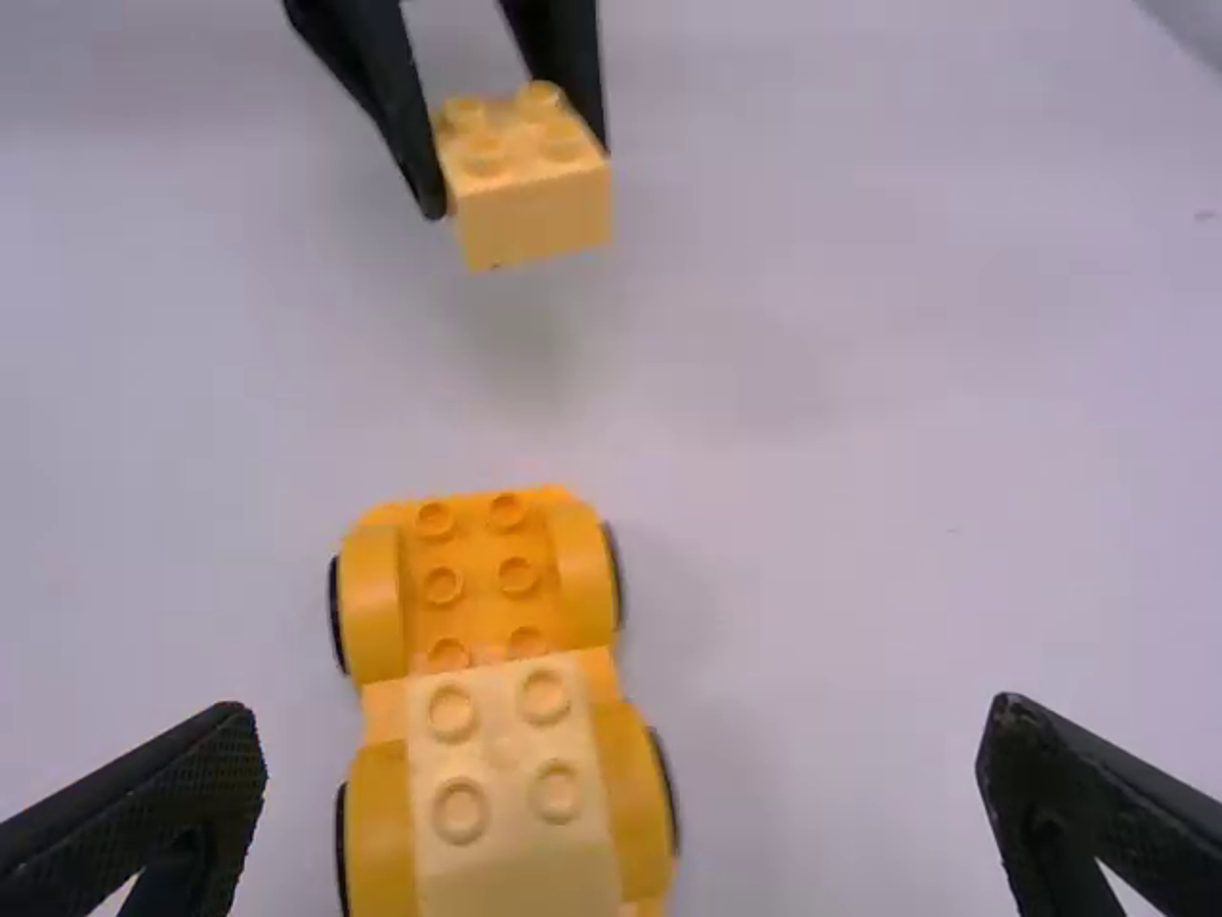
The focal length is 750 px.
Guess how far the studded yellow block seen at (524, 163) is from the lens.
The camera is 0.145 meters from the studded yellow block seen at (524, 163).
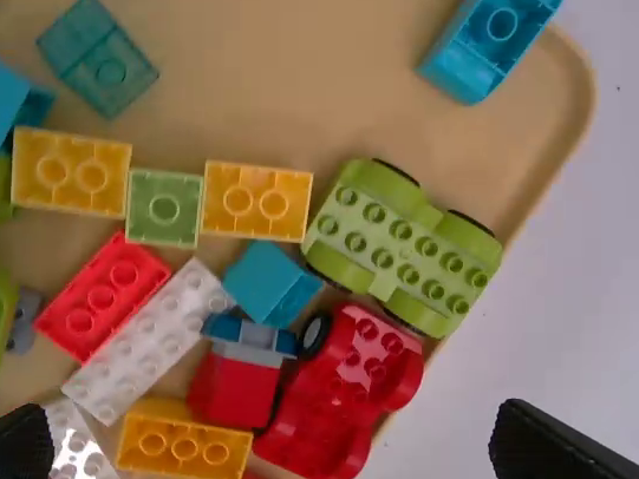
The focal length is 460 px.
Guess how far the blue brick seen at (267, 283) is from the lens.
The camera is 0.217 meters from the blue brick seen at (267, 283).
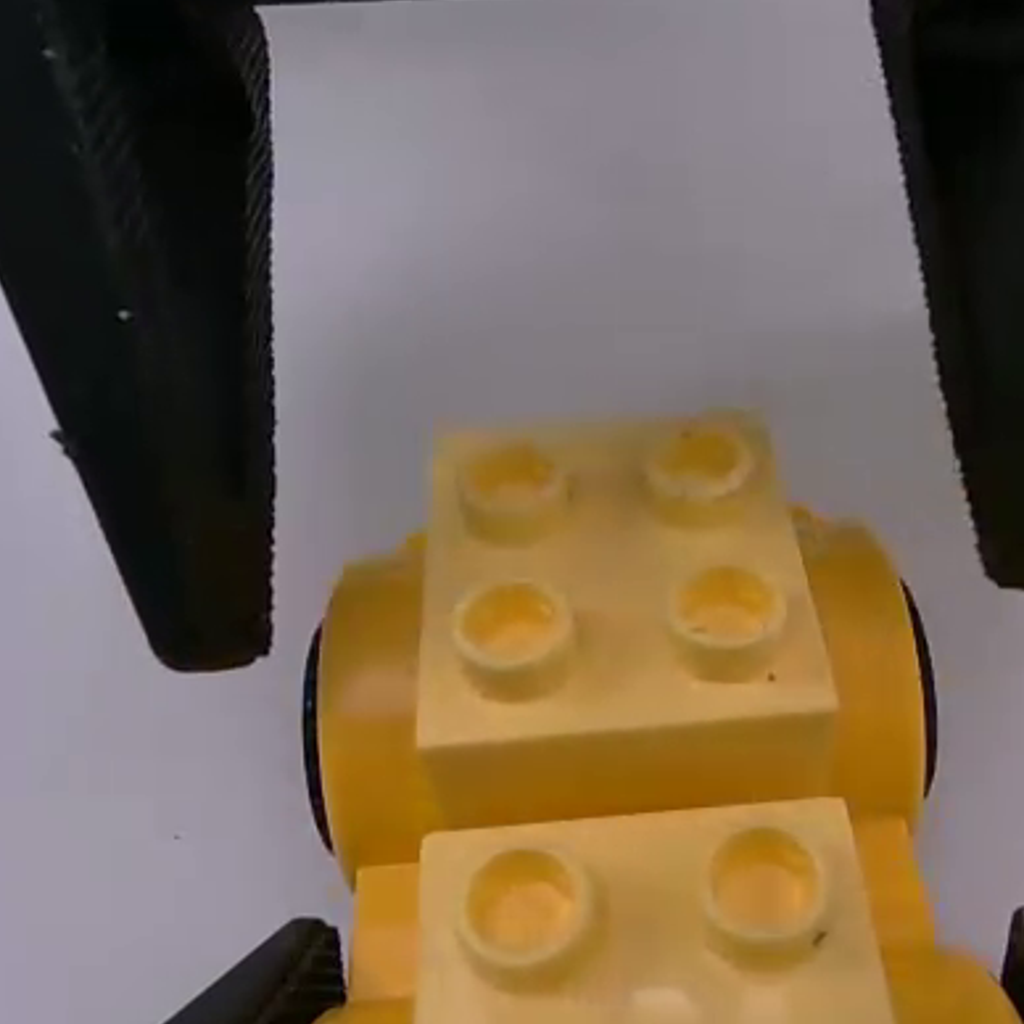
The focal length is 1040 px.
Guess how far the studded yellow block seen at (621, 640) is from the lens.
The camera is 0.082 meters from the studded yellow block seen at (621, 640).
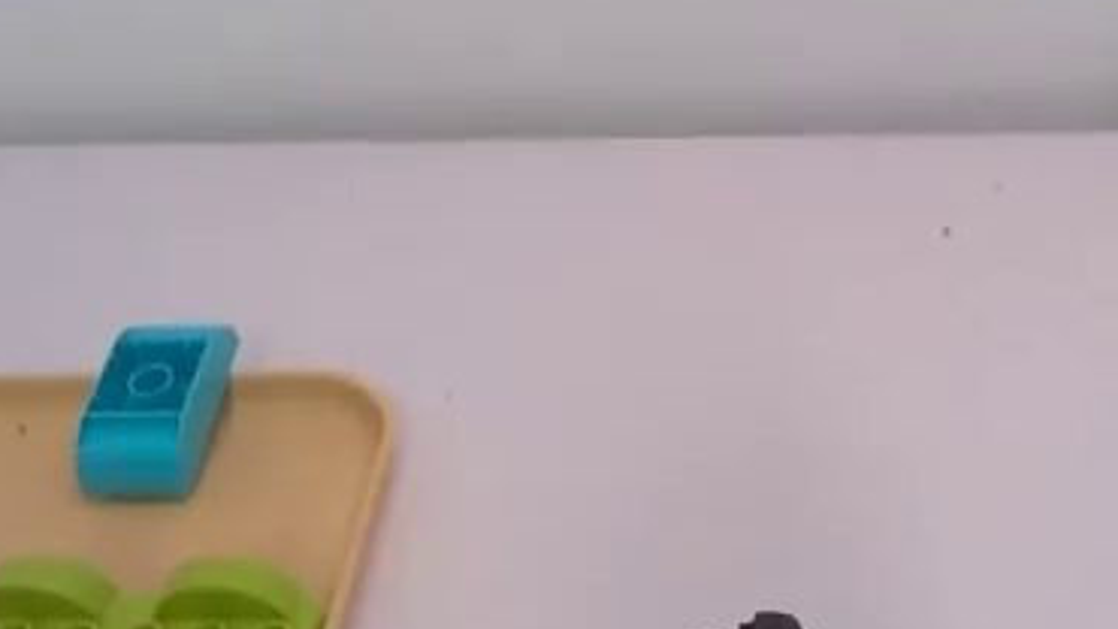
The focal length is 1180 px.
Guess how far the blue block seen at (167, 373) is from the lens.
The camera is 0.366 meters from the blue block seen at (167, 373).
